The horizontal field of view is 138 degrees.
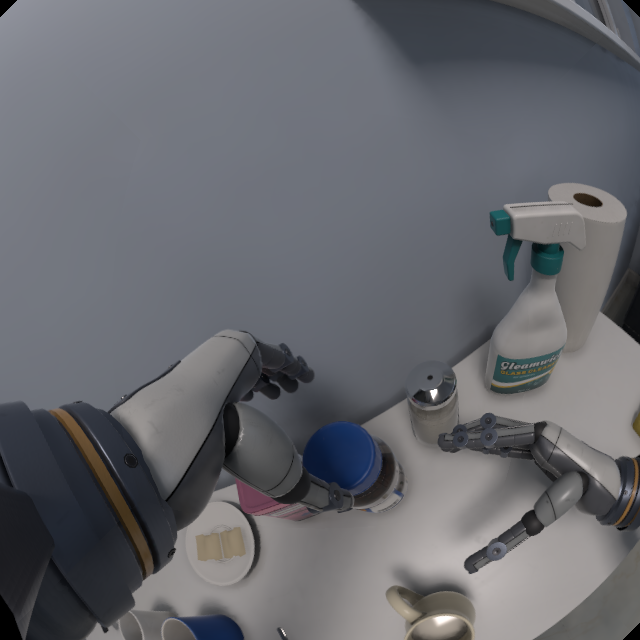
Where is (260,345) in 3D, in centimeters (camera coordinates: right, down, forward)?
(-3.4, 1.4, 14.7)

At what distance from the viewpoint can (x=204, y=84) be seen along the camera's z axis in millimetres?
117

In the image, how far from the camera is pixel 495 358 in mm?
267

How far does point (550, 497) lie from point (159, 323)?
0.346m

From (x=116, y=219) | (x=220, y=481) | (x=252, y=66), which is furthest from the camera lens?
(x=220, y=481)

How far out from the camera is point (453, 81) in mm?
154

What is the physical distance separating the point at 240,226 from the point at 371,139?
4.96 inches

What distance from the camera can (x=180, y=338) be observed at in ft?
0.727

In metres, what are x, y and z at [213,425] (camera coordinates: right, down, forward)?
(-0.035, 0.034, 0.077)

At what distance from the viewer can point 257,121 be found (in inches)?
5.74

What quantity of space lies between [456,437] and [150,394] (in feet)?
0.739

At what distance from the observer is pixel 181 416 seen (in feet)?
0.227

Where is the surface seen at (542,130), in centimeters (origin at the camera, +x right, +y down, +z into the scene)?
(30.3, -25.8, 20.2)

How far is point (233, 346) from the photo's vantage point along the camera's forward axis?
11.7 centimetres

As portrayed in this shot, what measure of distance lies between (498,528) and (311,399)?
0.298 m

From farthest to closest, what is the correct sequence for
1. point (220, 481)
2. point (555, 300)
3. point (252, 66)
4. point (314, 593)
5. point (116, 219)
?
point (220, 481), point (314, 593), point (555, 300), point (116, 219), point (252, 66)

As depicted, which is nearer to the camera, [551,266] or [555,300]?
[551,266]

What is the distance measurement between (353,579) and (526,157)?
578 millimetres

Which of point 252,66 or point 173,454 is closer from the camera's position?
point 173,454

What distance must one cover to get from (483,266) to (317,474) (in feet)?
1.025

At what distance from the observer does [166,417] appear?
0.065 meters

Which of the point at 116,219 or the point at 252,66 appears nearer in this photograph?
the point at 252,66

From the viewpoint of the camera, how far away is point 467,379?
35.1cm
